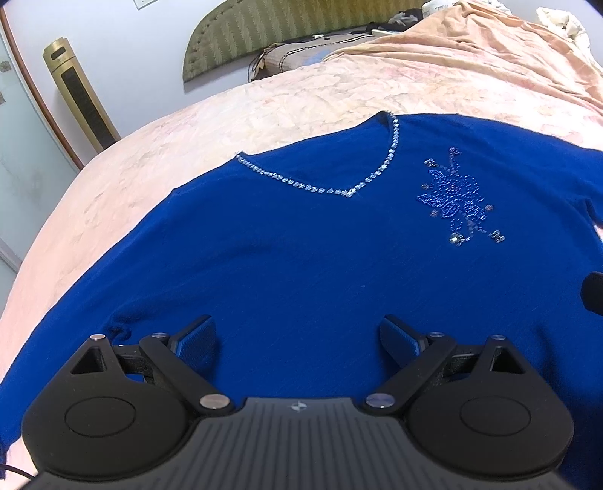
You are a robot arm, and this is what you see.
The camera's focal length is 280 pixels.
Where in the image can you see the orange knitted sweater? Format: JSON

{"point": null}

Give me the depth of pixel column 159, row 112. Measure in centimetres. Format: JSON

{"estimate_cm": 118.0}

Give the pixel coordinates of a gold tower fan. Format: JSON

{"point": [81, 98]}

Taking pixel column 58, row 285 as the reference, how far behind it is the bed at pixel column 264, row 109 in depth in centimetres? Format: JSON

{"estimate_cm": 14.4}

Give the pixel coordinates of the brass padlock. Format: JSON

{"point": null}

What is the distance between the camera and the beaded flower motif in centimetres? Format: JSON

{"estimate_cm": 18.0}

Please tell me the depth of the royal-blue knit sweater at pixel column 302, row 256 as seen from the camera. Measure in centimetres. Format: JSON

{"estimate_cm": 18.4}

